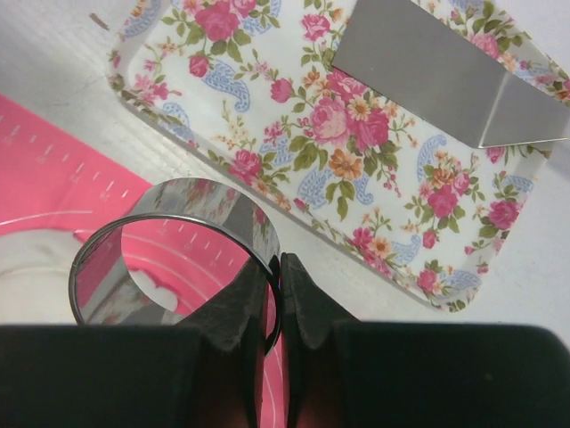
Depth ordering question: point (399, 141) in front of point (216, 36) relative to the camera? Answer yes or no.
no
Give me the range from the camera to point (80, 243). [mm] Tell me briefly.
About 224 millimeters from the camera.
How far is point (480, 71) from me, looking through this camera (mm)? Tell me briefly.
The depth is 296 millimeters.
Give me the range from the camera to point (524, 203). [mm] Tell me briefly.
I'd estimate 297 millimeters.
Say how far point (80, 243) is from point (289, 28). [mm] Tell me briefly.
~187 millimeters
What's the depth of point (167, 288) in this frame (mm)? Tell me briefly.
It's roughly 240 millimeters from the lens.
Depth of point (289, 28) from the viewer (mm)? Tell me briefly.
It's about 251 millimeters away.
